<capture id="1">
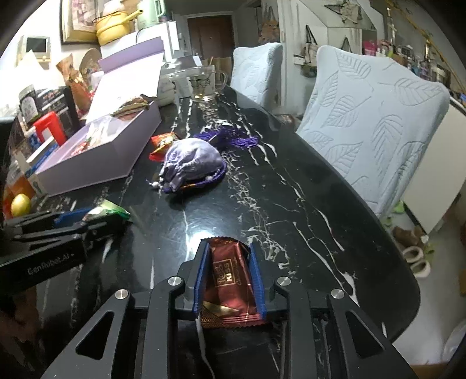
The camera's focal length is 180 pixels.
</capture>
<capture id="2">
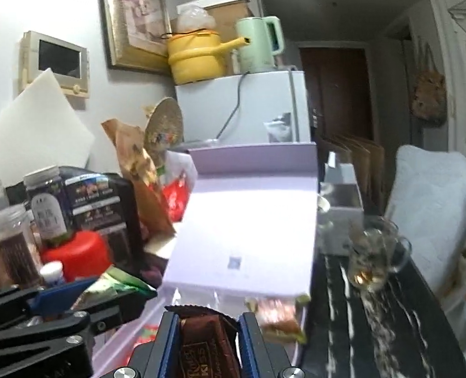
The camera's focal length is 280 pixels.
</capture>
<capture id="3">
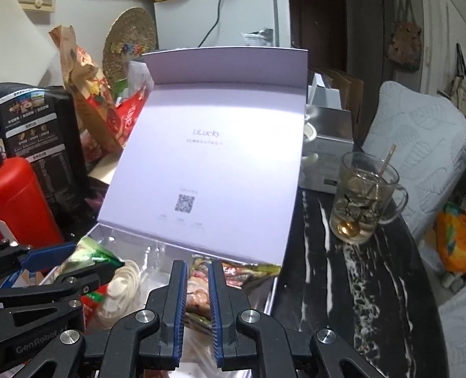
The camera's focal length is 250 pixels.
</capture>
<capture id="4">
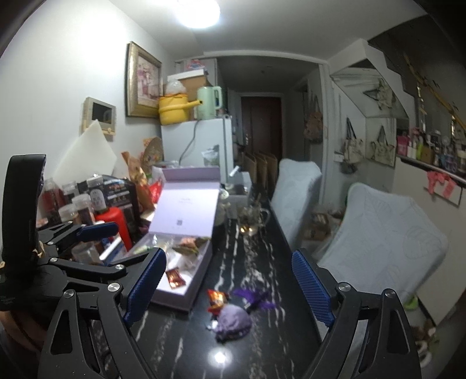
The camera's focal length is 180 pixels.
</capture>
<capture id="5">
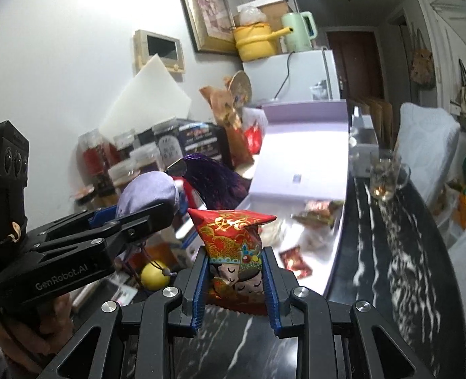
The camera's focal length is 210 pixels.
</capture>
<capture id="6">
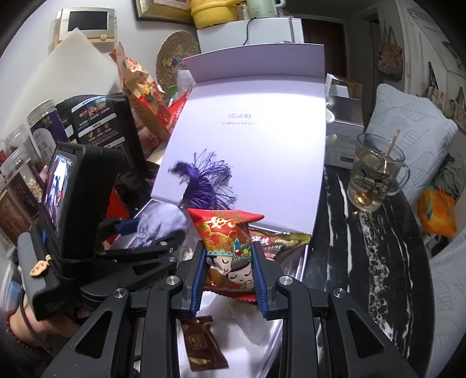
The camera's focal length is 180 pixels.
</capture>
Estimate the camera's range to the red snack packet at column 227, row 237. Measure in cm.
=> 10.2 centimeters.
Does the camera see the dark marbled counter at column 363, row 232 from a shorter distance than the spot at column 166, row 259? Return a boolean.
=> False
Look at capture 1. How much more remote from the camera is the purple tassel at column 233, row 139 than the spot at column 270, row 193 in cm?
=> 8.2 centimeters.
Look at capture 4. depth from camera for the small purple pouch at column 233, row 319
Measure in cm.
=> 28.1 centimeters.
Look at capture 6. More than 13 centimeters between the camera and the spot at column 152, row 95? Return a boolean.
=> True
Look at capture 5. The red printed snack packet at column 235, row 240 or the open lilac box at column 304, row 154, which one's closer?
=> The red printed snack packet.
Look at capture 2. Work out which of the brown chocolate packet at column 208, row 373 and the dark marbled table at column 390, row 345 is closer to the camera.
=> The brown chocolate packet.
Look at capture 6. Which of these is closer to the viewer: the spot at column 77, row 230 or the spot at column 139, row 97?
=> The spot at column 77, row 230.
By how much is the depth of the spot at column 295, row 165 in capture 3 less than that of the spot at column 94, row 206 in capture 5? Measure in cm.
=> 14.0 centimeters.
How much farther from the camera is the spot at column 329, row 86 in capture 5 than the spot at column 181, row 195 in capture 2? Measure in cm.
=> 28.9 centimeters.
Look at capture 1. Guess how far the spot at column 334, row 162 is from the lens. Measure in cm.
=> 40.8 centimeters.
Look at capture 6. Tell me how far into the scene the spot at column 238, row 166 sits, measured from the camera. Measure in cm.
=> 20.6 centimeters.
